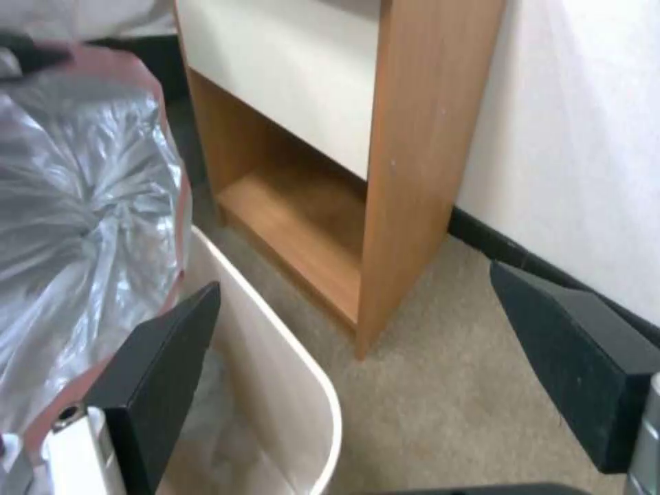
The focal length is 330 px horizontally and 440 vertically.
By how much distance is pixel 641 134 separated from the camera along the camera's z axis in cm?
47.0

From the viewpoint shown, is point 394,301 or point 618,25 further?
point 394,301

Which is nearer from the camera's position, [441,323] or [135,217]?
[135,217]

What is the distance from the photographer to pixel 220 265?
13.24 inches

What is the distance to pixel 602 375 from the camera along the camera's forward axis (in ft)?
0.251

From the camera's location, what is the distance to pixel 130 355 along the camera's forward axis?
85 millimetres

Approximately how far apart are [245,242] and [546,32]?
1.972 ft

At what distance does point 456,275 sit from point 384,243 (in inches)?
11.91

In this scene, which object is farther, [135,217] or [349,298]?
[349,298]

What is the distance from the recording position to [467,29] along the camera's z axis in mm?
426

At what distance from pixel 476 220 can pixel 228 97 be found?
536 millimetres

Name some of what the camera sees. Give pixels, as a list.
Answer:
- bag (75, 234)

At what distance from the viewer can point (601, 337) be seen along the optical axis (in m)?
0.080

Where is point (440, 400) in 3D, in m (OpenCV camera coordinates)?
(0.182, 0.188, 0.556)

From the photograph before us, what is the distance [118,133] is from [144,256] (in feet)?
0.311

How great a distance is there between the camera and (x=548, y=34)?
1.610ft

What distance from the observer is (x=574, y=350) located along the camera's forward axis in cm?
8.5

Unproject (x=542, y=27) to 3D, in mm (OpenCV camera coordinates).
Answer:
(315, -248, 492)
